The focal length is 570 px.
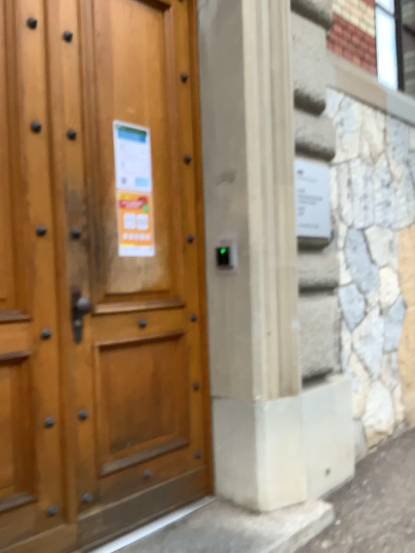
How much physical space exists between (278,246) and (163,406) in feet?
3.18

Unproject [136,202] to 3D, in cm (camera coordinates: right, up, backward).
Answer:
(-33, 35, -268)

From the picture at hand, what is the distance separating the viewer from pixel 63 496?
7.57 feet

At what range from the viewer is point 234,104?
2.80 metres

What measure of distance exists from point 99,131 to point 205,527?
187 cm

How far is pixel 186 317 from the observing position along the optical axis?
2877 millimetres

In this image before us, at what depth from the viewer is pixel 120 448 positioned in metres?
2.55

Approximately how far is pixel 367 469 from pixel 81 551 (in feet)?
6.34

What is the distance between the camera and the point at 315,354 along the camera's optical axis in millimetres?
3195

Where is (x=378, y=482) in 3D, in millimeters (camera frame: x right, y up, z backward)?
(1014, -1225, -3323)

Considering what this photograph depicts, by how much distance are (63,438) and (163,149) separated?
56.3 inches

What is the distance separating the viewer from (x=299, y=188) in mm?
3050

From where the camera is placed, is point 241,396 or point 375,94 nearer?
point 241,396

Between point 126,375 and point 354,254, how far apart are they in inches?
72.0

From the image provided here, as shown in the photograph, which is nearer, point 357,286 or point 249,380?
point 249,380

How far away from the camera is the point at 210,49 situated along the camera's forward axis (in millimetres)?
2857

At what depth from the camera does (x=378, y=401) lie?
13.1 ft

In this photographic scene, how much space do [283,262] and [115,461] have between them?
4.04ft

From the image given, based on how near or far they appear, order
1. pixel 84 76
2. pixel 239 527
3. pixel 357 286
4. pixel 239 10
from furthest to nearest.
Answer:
pixel 357 286, pixel 239 10, pixel 239 527, pixel 84 76

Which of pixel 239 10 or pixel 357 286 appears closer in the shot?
pixel 239 10

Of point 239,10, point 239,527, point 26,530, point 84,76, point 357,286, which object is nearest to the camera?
point 26,530

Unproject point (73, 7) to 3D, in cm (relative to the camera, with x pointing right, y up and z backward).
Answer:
(-56, 112, -239)

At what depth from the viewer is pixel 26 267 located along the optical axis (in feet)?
7.26
